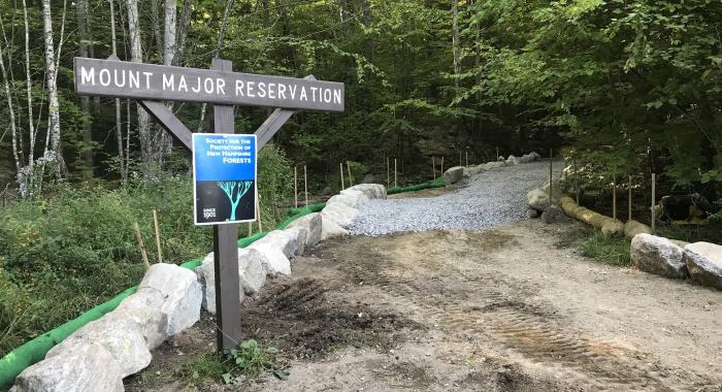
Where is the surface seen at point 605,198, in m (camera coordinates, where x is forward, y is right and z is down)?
(10.24, 4.92, 0.05)

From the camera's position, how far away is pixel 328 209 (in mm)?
9578

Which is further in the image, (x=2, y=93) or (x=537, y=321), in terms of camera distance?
(x=2, y=93)

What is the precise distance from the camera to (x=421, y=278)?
5992 millimetres

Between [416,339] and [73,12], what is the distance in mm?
13938

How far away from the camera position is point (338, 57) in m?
17.8

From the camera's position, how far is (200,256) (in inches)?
219

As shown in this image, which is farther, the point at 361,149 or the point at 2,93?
the point at 361,149

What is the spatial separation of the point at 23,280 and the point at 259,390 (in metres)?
2.44

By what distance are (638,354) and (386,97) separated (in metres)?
14.6

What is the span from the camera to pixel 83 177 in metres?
12.8

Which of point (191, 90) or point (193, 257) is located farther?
point (193, 257)

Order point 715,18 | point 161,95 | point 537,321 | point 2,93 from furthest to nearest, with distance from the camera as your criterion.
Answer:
1. point 2,93
2. point 715,18
3. point 537,321
4. point 161,95

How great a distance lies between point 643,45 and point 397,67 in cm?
1287

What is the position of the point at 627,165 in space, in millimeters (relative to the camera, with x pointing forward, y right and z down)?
(7469, 3905, -446)

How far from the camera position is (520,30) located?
1212 centimetres

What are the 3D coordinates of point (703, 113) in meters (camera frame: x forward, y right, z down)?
(7.15, 4.81, -1.15)

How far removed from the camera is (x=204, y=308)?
465cm

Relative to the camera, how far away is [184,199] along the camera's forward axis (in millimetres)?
6176

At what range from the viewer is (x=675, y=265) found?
230 inches

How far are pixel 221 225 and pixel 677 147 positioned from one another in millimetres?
6628

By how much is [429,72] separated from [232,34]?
804 centimetres

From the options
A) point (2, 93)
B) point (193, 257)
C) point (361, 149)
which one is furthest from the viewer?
point (361, 149)
